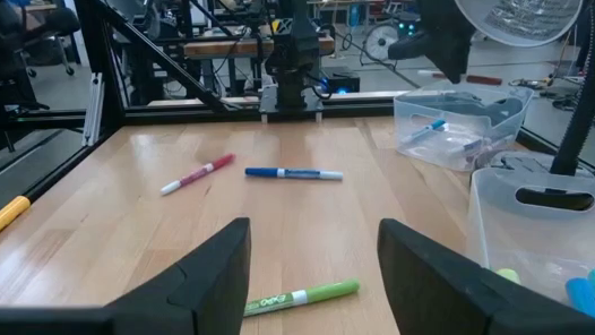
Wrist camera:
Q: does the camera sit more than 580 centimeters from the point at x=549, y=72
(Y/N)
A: N
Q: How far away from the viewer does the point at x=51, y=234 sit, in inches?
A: Depth: 15.9 inches.
